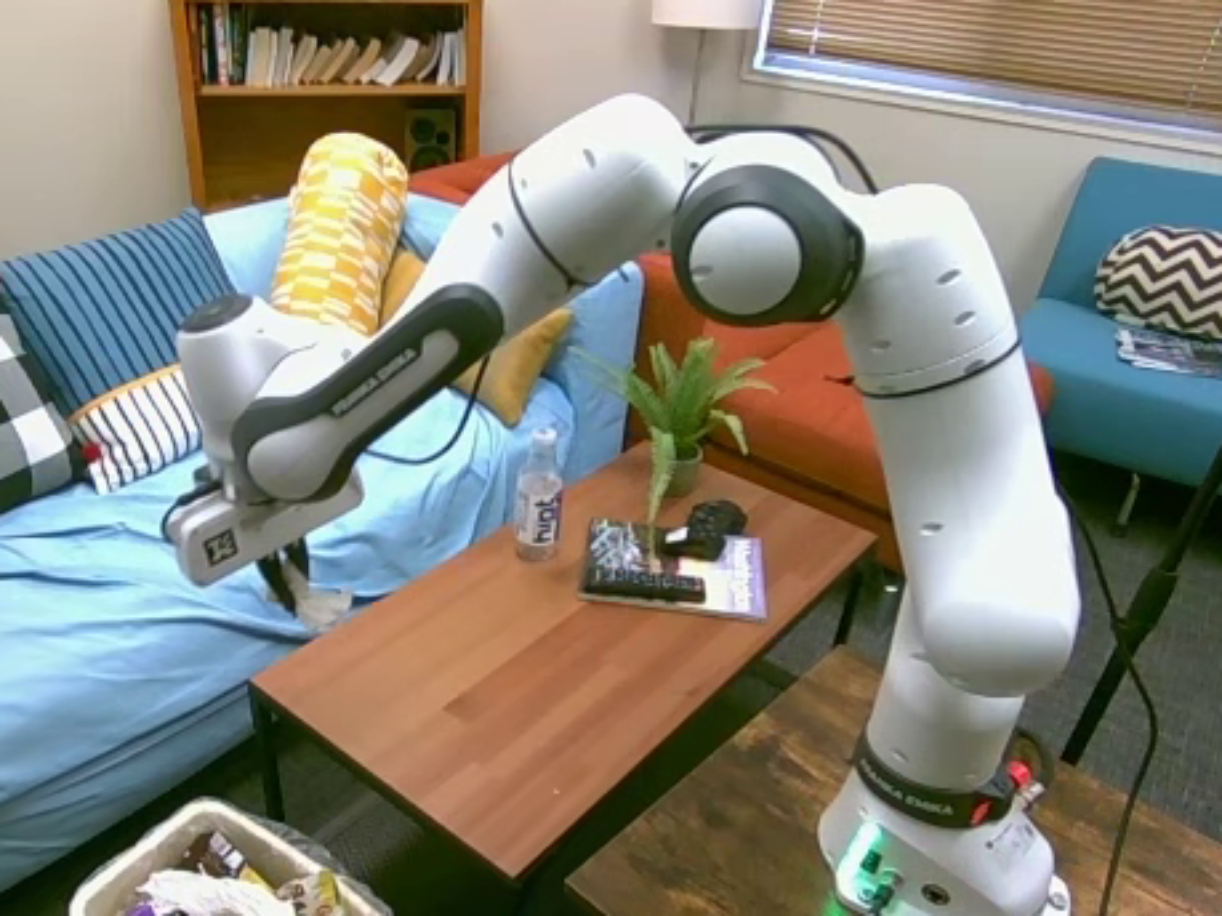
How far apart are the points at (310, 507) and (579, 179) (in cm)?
46.1
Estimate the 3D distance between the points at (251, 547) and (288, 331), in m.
0.23
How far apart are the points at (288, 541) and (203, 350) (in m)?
0.24
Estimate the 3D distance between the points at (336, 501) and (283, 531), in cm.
6.5
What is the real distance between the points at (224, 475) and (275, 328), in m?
0.15
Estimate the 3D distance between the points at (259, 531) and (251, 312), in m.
0.23
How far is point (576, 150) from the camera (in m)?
0.74
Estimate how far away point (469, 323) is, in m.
0.79
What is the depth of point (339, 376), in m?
0.83
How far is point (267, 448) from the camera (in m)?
0.86
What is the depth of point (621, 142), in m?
0.73
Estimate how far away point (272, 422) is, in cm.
85.2
